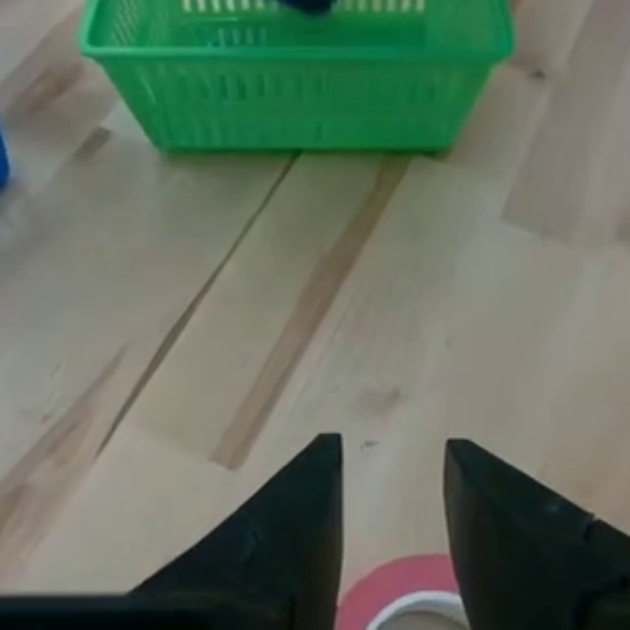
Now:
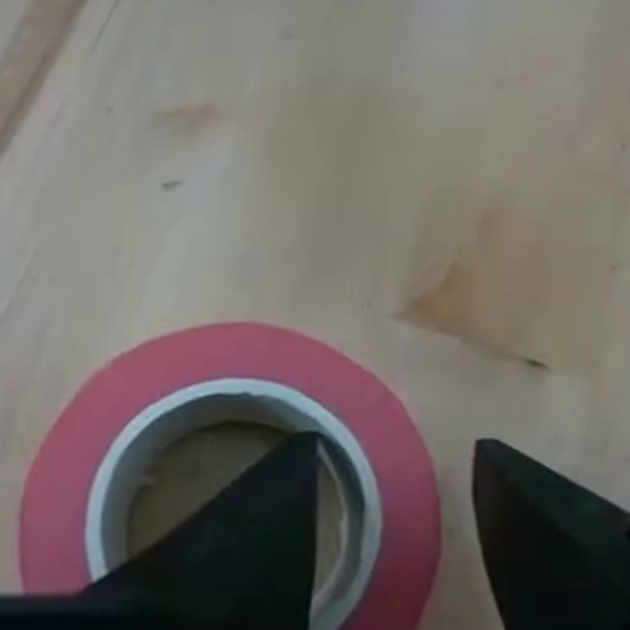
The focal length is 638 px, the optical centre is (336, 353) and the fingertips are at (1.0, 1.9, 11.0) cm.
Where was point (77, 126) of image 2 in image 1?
[316, 400]
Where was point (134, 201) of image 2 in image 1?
[347, 452]
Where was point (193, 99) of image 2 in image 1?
[387, 385]
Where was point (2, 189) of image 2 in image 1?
[267, 438]
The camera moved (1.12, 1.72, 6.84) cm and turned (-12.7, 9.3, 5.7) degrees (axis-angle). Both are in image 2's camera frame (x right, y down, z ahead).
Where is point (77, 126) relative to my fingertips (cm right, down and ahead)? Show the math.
Match in image 1: (316, 400)
Lens distortion: small
With the camera's turn undone = (316, 400) rotated by (12.7, -9.3, -5.7) degrees = (208, 264)
Parallax in y = 264 - 126 = 138 px
Pixels from centre = 264 - 353 = -89 px
Depth = (focal length × move down - pixels from centre × move ahead) / parallax = (638 × 1.72 - (-89) × 6.84) / 138 = (1097.36 - (-608.76)) / 138 = 1706.12 / 138 = 12.4 cm
Right of the camera = (x - centre x) × depth / focal length = (77 - 336) × 12.4 / 638 = -5.0 cm
Down from the camera = (y - centre y) × depth / focal length = (126 - 353) × 12.4 / 638 = -4.4 cm
From the fingertips = (right, down, depth) - fingertips = (-5.0, -4.4, 12.4) - (1.0, 1.9, 11.0) = (-6.0, -6.3, 1.4) cm
Between the fingers? no
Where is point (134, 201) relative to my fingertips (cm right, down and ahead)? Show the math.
Match in image 1: (347, 452)
Lens distortion: small
With the camera's turn undone = (347, 452) rotated by (12.7, -9.3, -5.7) degrees = (246, 314)
Parallax in y = 314 - 201 = 113 px
Pixels from centre = 314 - 353 = -39 px
Depth = (focal length × move down - pixels from centre × move ahead) / parallax = (638 × 1.72 - (-39) × 6.84) / 113 = (1097.36 - (-266.76)) / 113 = 1364.12 / 113 = 12.1 cm
Right of the camera = (x - centre x) × depth / focal length = (134 - 336) × 12.1 / 638 = -3.8 cm
Down from the camera = (y - centre y) × depth / focal length = (201 - 353) × 12.1 / 638 = -2.9 cm
From the fingertips = (right, down, depth) - fingertips = (-3.8, -2.9, 12.1) - (1.0, 1.9, 11.0) = (-4.8, -4.8, 1.1) cm
Between the fingers? no
